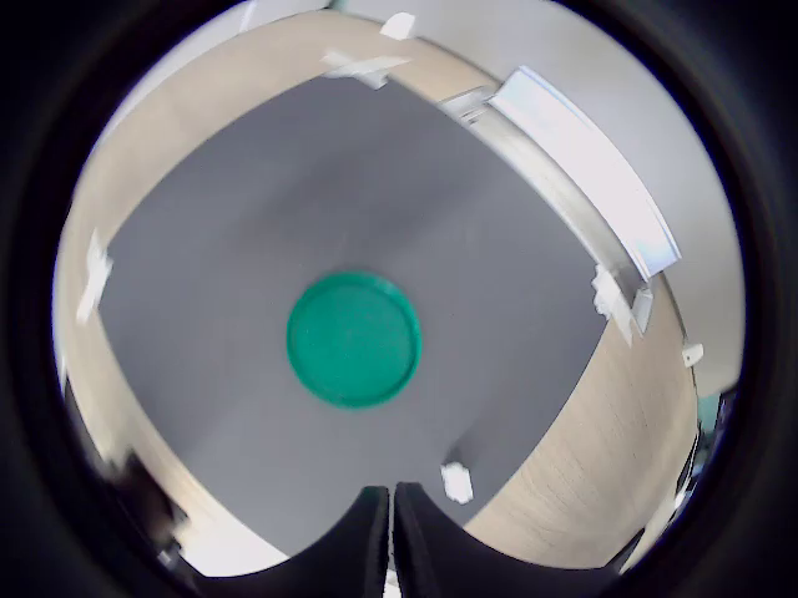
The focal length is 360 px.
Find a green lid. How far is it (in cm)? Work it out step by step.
Position in the image: (353, 324)
Opposite edges: (354, 272), (354, 408)
Span in the image = 408 - 272 = 136 px
Physical span ≈ 8.6 cm
Distance = focal length * physical span / span in the image = 360 * 8.6 / 136 = 22.8 cm
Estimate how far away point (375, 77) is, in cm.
28.6
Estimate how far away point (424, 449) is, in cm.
21.8
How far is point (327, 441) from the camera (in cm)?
20.4
